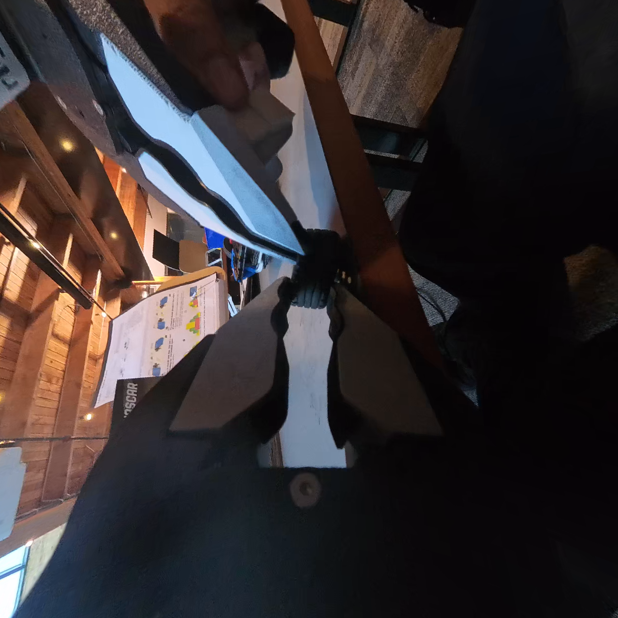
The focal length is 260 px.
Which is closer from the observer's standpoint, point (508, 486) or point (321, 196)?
point (508, 486)

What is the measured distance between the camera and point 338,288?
122 mm

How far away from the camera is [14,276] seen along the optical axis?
3683 millimetres

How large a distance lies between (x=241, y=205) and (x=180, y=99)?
38mm

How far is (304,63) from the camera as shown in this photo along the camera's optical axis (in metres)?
0.210

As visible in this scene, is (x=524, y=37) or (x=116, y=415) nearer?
(x=524, y=37)

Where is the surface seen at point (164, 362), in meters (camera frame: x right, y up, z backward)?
(-0.372, -0.139, -0.670)

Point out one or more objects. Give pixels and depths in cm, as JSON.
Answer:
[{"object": "small black wheel", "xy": [317, 257], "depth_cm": 12.6}, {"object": "instruction sheet", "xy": [160, 337], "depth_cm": 70.9}, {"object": "white table", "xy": [307, 368], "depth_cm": 21.8}]

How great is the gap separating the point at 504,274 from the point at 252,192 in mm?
238

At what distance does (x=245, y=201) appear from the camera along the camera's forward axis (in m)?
0.107

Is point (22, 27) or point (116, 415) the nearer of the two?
point (22, 27)

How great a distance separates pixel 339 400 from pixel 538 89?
18.1cm

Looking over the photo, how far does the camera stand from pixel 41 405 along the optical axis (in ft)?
13.520

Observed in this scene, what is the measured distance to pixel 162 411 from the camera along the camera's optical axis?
0.224ft

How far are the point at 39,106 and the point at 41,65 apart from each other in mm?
5265

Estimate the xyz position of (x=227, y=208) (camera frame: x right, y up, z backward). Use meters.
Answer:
(-0.039, 0.048, -0.124)

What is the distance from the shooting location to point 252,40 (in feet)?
0.448

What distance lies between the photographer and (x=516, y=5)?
0.131 m
